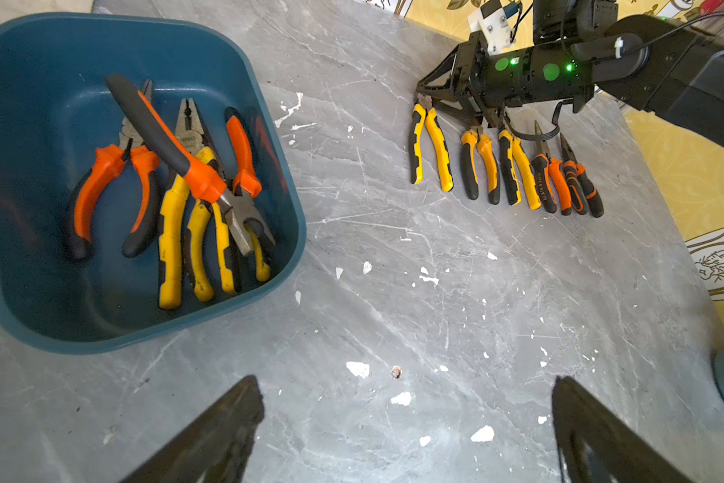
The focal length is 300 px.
Query: In 3D, how far are the fingertips from the teal storage box at pixel (111, 25), in centimeters? Spell it out.
Result: thirty-four centimetres
